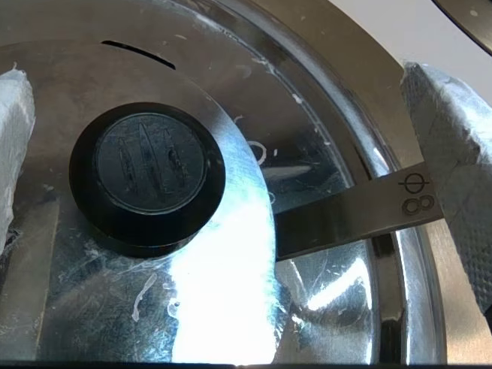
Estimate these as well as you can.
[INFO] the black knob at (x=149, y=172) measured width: 4.3 cm
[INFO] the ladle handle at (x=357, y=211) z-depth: 14.0 cm
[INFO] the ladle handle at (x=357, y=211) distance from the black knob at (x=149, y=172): 6.1 cm
